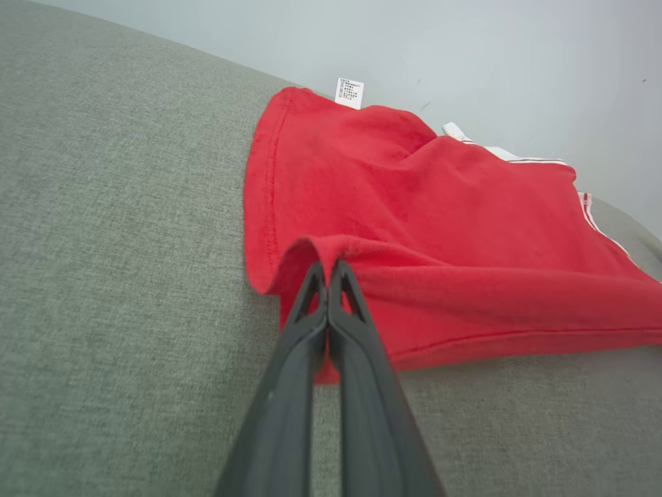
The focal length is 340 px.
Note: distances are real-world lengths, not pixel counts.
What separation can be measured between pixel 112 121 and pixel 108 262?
4.18 inches

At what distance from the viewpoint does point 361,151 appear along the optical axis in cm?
25.7

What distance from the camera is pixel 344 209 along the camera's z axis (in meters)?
0.206

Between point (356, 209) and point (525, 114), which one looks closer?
point (356, 209)

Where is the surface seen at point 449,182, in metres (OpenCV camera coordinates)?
(0.100, -0.056, 0.286)

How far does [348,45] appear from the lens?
1.756ft

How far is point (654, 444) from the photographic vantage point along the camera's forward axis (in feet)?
0.627

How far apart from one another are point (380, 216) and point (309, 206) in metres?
0.047

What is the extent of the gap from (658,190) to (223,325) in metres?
1.069

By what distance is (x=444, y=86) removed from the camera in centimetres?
59.1

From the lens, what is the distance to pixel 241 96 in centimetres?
27.9

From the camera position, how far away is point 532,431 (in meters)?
0.166

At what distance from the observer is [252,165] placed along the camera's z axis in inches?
8.28

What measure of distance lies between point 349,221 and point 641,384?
0.233m

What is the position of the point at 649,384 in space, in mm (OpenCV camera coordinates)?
(225, 95, 223)

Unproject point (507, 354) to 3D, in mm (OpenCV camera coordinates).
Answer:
(100, 60, 187)

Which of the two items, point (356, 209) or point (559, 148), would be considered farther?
point (559, 148)

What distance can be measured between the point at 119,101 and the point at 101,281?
14.3cm

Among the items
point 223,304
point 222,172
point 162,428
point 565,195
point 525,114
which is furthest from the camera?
point 525,114

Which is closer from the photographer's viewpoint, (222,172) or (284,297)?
(284,297)

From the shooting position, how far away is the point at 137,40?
306 mm

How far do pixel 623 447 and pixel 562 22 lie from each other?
63.6 centimetres

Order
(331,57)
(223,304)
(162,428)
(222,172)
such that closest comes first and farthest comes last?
(162,428), (223,304), (222,172), (331,57)
